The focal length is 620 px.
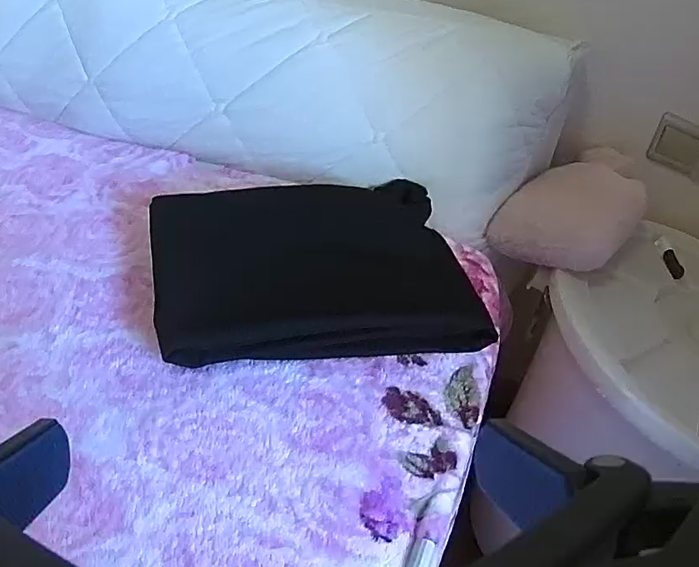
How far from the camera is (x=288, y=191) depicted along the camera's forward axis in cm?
76.7

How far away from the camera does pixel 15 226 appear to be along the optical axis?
69.7 cm

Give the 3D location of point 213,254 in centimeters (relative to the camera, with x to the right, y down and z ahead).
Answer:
(-14.6, -3.2, 65.5)

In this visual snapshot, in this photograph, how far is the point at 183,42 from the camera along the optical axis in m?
0.794

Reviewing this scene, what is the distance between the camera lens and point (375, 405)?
59.7 centimetres

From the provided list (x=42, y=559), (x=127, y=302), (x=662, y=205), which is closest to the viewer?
(x=42, y=559)

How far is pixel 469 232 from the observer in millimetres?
851

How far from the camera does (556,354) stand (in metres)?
0.782

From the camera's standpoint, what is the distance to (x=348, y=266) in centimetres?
68.5

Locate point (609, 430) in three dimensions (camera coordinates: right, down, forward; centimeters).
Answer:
(32.2, 17.7, 69.7)

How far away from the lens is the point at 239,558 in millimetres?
460

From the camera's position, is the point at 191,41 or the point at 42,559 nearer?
the point at 42,559

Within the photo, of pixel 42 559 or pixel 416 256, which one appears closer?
pixel 42 559

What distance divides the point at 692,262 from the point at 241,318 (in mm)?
734

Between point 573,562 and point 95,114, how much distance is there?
3.081ft

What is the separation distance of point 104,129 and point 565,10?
721 millimetres

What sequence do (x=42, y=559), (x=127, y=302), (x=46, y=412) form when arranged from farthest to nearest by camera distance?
(x=127, y=302) > (x=46, y=412) > (x=42, y=559)

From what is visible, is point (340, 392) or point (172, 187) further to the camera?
point (172, 187)

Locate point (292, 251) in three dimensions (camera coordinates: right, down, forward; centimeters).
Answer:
(-6.3, -3.6, 68.4)

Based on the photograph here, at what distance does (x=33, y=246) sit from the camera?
0.680 m

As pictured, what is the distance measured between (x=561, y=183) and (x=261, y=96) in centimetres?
43.4

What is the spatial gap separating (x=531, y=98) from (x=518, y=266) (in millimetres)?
243

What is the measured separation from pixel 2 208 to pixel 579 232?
2.470 feet
